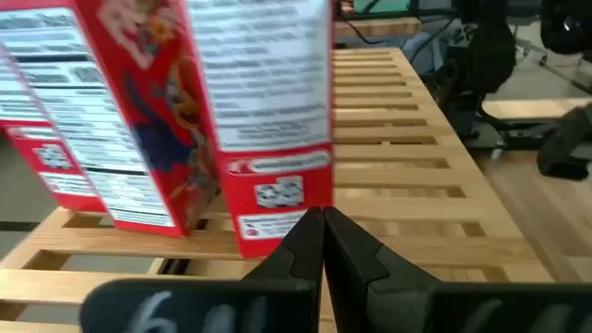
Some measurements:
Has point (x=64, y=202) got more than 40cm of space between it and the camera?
No.
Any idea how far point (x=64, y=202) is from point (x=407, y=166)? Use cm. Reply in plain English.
Measured in 3D, the distance from point (x=64, y=202) to point (x=407, y=166) is 20.4cm.
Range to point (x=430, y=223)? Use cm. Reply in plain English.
The depth of point (x=430, y=223) is 14.8cm.
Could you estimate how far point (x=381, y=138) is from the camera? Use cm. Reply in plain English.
Measured from the camera, point (x=381, y=138) is 21.7cm away.
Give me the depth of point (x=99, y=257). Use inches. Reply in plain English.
The distance between the lens and point (x=99, y=257) is 5.8in.
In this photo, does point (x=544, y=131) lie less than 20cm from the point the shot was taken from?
No.
